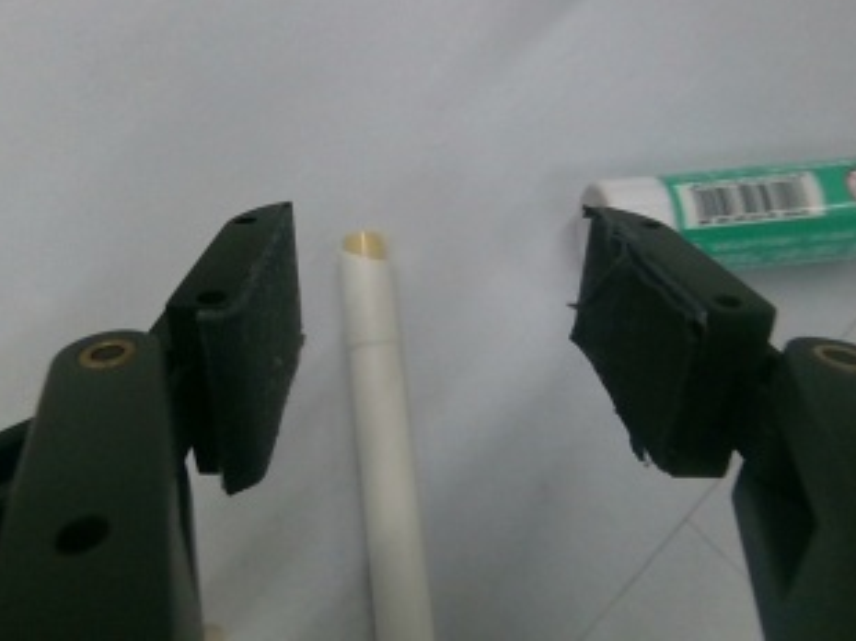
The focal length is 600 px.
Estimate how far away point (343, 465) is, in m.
0.145
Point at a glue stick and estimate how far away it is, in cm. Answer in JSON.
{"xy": [780, 211], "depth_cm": 13.4}
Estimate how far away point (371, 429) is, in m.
0.139
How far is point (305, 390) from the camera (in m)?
0.149
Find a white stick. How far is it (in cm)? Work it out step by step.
Position in the image: (387, 435)
Edges: (357, 439), (409, 433)
Apparent size = √((409 - 357)² + (439 - 433)²) = 52 px
Physical size ≈ 1.2 cm
Depth = focal length × physical size / apparent size = 600 × 1.2 / 52 = 13.8 cm
